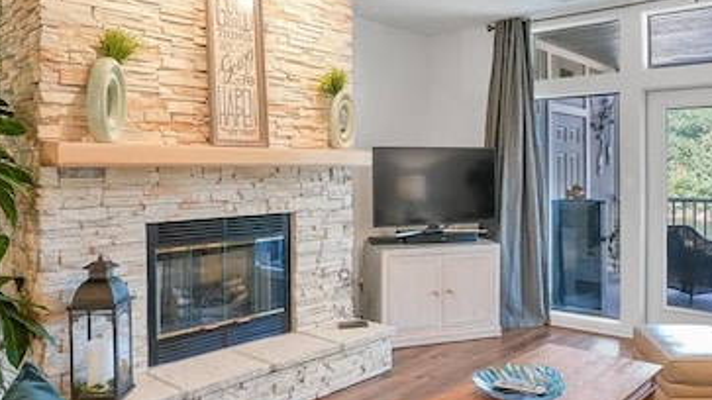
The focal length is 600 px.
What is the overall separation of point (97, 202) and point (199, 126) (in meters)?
0.70

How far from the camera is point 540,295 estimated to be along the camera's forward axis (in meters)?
5.15

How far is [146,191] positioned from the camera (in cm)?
332

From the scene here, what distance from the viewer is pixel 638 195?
15.5 ft

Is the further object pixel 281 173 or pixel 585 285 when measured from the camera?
pixel 585 285

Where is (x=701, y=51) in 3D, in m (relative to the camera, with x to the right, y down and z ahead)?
(2.67, -1.15, 4.38)

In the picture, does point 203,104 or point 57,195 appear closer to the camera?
point 57,195

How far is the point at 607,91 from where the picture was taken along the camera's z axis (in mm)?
4850

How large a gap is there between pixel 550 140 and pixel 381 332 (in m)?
2.48

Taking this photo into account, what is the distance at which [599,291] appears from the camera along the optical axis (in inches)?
201

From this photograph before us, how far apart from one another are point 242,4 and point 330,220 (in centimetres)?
154

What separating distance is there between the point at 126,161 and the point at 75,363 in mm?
962

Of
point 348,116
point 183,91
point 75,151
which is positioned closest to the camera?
point 75,151

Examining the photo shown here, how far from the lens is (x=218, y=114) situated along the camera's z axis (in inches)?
140

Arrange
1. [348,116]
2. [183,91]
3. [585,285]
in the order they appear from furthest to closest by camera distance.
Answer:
1. [585,285]
2. [348,116]
3. [183,91]

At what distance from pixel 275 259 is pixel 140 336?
97cm

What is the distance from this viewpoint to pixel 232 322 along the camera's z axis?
148 inches

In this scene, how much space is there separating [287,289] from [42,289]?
4.90 feet

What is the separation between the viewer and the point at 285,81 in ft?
12.8

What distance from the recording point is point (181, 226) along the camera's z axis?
11.5 feet

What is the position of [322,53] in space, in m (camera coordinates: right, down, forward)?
(-0.22, -1.01, 4.14)

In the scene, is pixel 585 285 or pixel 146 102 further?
pixel 585 285

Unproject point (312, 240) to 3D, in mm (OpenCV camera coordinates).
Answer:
(-281, 268, 4136)
